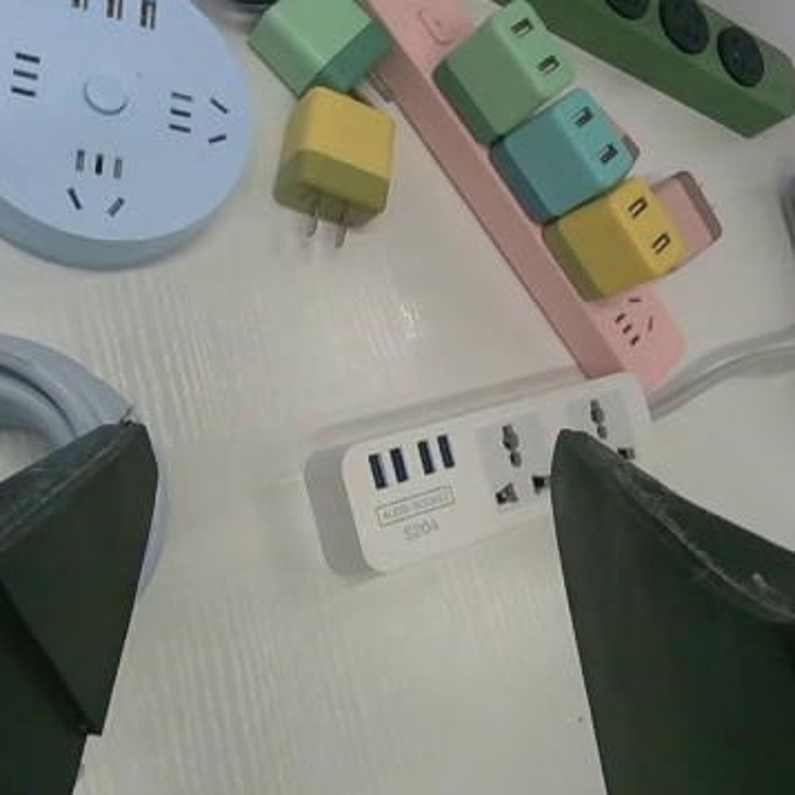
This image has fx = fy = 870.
Q1. If the teal plug seen at (569, 154) is to end up where the white power strip is now, must it go left or right in the camera view?
Options: left | right
A1. left

Q2. Which piece, right or left, would the teal plug seen at (569, 154) land in if the picture were sliced top to bottom at a point between the white power strip and the teal plug seen at (569, 154)?
Options: left | right
A2. right

Q3. Suppose the image is mirrored so that its top and bottom trade places. Is the round blue socket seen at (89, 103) then on the left or right side?
Options: right | left
A3. left

Q4. Sorting the yellow plug seen at (618, 243) and the round blue socket by pixel x in descending order, which comes first, the yellow plug seen at (618, 243) or the round blue socket?
Options: the round blue socket | the yellow plug
A4. the yellow plug

